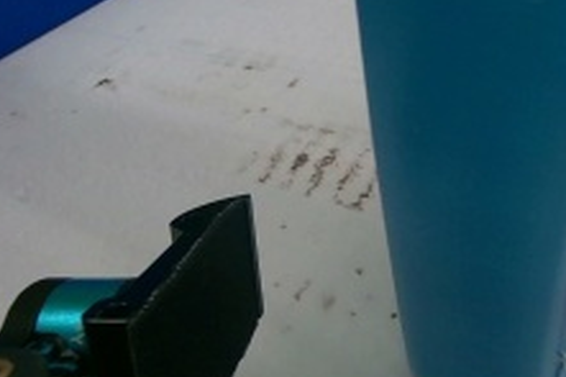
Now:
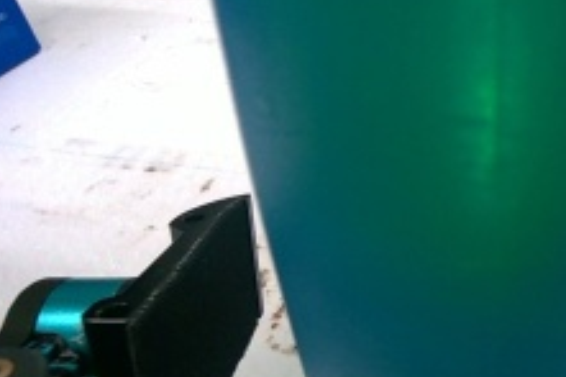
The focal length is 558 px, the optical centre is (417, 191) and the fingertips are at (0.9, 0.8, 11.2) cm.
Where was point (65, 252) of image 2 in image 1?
[180, 124]
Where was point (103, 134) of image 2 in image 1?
[211, 38]
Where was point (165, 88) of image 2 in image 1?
[262, 4]
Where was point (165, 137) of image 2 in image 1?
[260, 43]
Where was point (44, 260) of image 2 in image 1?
[165, 128]
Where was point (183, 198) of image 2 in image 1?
[273, 91]
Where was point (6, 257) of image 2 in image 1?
[136, 122]
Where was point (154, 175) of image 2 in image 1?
[251, 72]
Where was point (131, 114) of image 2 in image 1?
[234, 23]
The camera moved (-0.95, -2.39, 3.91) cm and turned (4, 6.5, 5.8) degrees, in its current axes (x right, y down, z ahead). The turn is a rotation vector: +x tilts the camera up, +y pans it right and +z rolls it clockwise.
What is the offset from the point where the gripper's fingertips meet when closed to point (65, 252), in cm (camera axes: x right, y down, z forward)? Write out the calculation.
In image 1: (180, 124)
Lens distortion: small
Without the rotation = (180, 124) rotated by (-4, -6.5, -5.8) degrees = (99, 189)
Disparity in y = 189 - 252 = -63 px
Pixels from centre = 189 - 191 = -2 px
Depth = (focal length * move down - pixels from centre * move ahead) / disparity = (558 * (-2.39) - (-2) * 3.91) / (-63) = (-1333.62 - (-7.82)) / (-63) = -1325.8 / (-63) = 21.0 cm
Right of the camera: about -13.4 cm
Down from the camera: about 2.3 cm
From the fingertips = (right, down, depth) - fingertips = (-13.4, 2.3, 21.0) - (0.9, 0.8, 11.2) = (-14.3, 1.5, 9.8) cm
Would closing now pinch that exact spot? no
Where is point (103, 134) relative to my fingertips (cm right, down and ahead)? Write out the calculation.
In image 1: (211, 38)
Lens distortion: small
Without the rotation = (211, 38) rotated by (-4, -6.5, -5.8) degrees = (126, 98)
Disparity in y = 98 - 134 = -36 px
Pixels from centre = 98 - 191 = -93 px
Depth = (focal length * move down - pixels from centre * move ahead) / disparity = (558 * (-2.39) - (-93) * 3.91) / (-36) = (-1333.62 - (-363.63)) / (-36) = -969.99 / (-36) = 26.9 cm
Right of the camera = (x - centre x) * depth / focal length = (103 - 417) * 26.9 / 558 = -15.1 cm
Down from the camera = (y - centre y) * depth / focal length = (134 - 191) * 26.9 / 558 = -2.7 cm
From the fingertips = (right, down, depth) - fingertips = (-15.1, -2.7, 26.9) - (0.9, 0.8, 11.2) = (-16.0, -3.5, 15.7) cm
Would closing now pinch that exact spot? no
